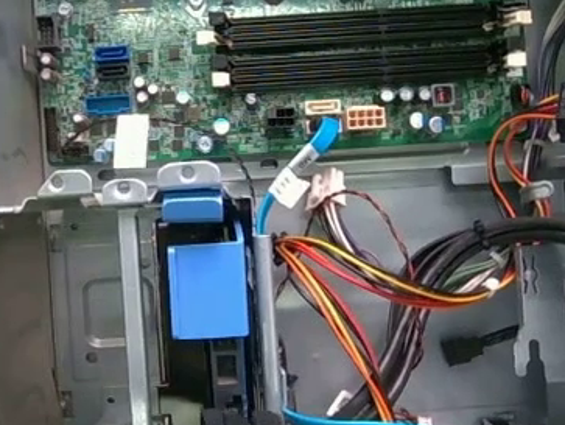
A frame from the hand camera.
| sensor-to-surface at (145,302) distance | 0.174m |
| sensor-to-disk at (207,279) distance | 0.168m |
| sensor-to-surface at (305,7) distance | 0.311m |
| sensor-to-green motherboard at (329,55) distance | 0.308m |
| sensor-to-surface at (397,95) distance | 0.312m |
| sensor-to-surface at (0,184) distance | 0.240m |
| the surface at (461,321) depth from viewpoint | 0.339m |
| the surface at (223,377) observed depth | 0.174m |
